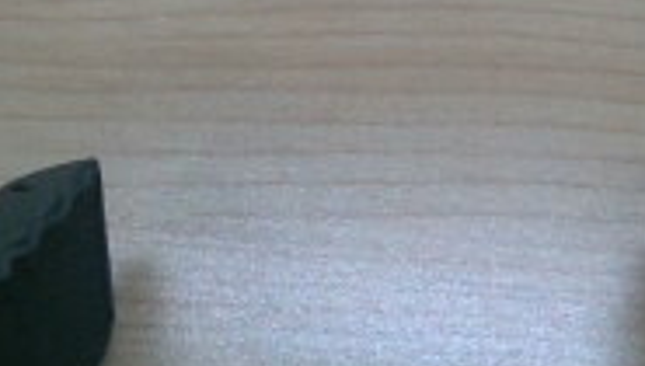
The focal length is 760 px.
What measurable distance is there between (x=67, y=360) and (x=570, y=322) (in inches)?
2.71

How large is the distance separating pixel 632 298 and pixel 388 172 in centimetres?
4.1

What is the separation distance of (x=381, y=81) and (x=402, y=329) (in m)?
0.042

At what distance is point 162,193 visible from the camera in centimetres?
11.9

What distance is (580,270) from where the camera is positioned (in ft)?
0.371

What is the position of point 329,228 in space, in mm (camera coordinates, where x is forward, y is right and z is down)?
(116, 1, 7)

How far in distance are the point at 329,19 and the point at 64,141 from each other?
0.049 metres

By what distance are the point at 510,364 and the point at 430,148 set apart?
0.117ft

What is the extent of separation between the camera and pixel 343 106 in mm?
125

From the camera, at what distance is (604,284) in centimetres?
11.2

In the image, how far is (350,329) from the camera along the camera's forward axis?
10.9 cm

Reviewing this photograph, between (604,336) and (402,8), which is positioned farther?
(402,8)

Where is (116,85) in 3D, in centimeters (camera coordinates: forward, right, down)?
(12.7, -3.4, -1.6)

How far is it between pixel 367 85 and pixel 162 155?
0.117 feet

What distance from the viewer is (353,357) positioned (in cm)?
10.8

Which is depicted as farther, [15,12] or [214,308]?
[15,12]

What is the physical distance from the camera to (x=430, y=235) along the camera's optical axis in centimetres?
11.5

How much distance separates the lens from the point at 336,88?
0.416ft

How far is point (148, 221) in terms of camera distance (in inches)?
4.61

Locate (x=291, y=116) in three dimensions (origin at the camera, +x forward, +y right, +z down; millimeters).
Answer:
(125, -5, -11)

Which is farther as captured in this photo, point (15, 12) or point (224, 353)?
point (15, 12)
